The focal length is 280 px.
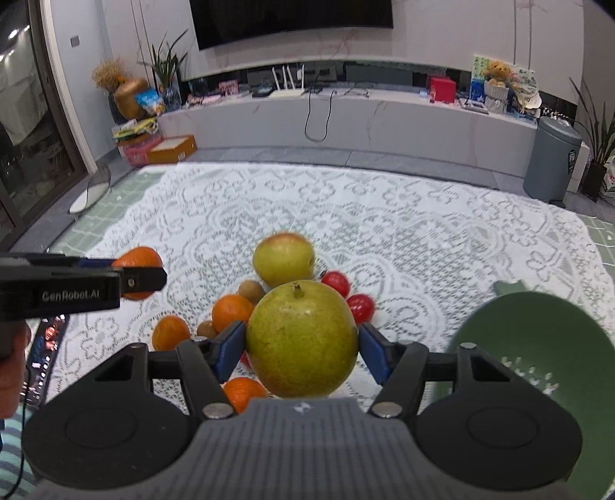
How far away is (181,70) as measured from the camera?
1.69 meters

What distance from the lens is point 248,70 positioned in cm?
159.5

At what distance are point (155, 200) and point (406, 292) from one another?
49.5 cm

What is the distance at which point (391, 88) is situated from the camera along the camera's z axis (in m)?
1.44

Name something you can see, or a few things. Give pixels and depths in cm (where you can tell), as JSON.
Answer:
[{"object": "green colander bowl", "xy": [538, 369], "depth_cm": 19.6}, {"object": "yellow-green pear", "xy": [302, 339], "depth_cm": 11.6}, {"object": "white lace cloth", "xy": [346, 215]}, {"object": "grey bin", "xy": [554, 157]}, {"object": "long TV bench", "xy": [346, 119], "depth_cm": 140.1}, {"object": "yellow-red apple", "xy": [283, 259], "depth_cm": 28.9}]

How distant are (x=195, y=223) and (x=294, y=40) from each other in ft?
5.08

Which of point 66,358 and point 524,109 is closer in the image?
point 66,358

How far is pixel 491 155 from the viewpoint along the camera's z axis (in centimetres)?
122.3

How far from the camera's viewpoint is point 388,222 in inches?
15.37

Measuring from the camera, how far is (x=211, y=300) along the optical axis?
32.3 centimetres

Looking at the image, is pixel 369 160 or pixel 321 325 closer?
pixel 321 325

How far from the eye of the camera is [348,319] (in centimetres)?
12.8

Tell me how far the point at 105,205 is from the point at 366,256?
60.1cm

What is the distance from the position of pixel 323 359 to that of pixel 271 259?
0.19m

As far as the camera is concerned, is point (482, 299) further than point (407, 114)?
No

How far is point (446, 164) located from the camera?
52.76 inches

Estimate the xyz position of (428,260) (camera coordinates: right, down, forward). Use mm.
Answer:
(154, 1, 332)

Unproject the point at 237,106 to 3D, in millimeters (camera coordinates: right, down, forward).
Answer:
(-396, -917, 1532)
